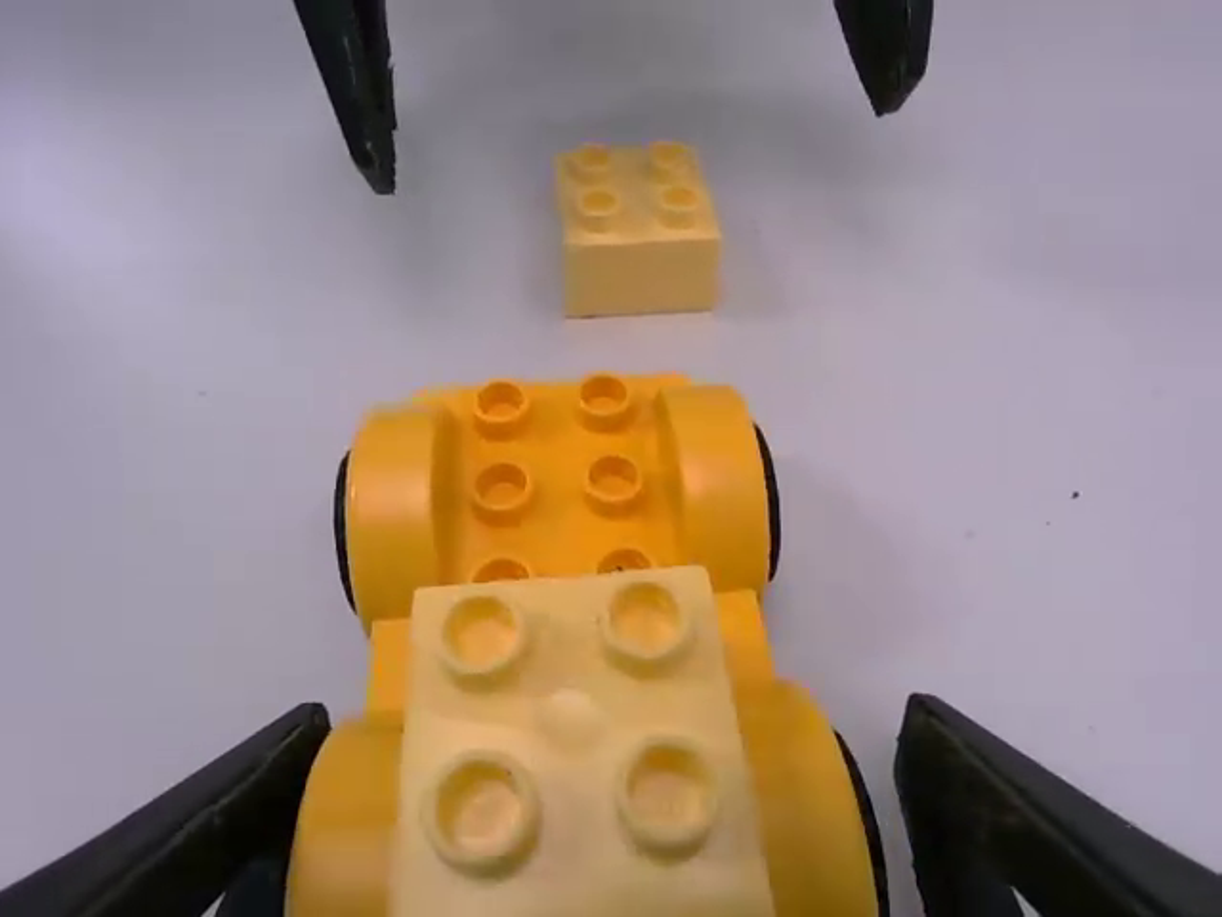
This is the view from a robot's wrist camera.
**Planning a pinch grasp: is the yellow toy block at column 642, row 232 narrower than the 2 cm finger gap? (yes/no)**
No

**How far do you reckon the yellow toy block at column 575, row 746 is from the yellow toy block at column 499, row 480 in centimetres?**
Roughly 4.9 cm

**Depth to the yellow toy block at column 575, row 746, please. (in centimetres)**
Roughly 6.7 cm

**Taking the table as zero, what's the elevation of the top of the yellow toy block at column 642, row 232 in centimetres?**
Roughly 2.3 cm

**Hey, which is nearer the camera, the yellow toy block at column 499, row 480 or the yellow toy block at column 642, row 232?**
The yellow toy block at column 499, row 480

